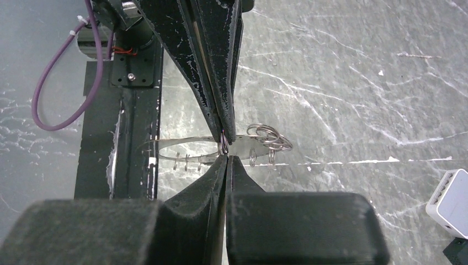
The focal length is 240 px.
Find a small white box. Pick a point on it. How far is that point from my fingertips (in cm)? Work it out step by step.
Where the fingertips would meet: at (229, 161), depth ≈ 14.9 cm
Small white box: at (447, 204), depth ≈ 40.6 cm
Ahead = object depth - fingertip depth = 40.6 - 14.9 = 25.7 cm
Right of the fingertips ≈ 36.4 cm
Down from the fingertips ≈ 10.7 cm
Total distance = sqrt(ahead^2 + right^2 + down^2) = sqrt(25.7^2 + 36.4^2 + 10.7^2) = 45.8 cm
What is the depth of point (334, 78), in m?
0.471
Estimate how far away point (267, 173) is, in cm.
40.5
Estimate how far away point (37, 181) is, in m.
0.358
